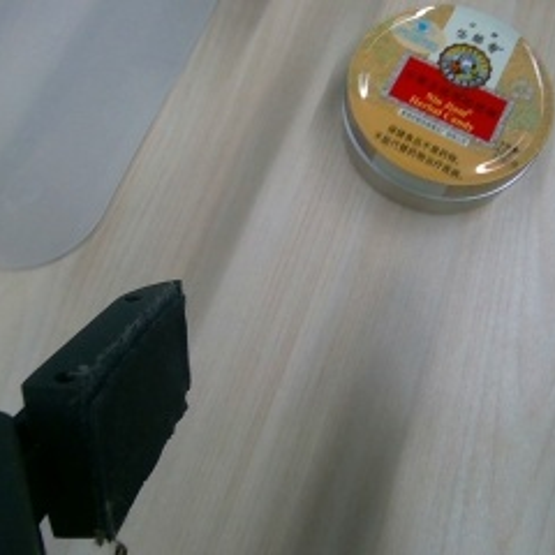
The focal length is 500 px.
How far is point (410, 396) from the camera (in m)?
0.160
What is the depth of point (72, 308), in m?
0.160
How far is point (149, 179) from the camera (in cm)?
17.5
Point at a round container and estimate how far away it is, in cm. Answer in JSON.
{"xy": [447, 98], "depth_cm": 16.5}
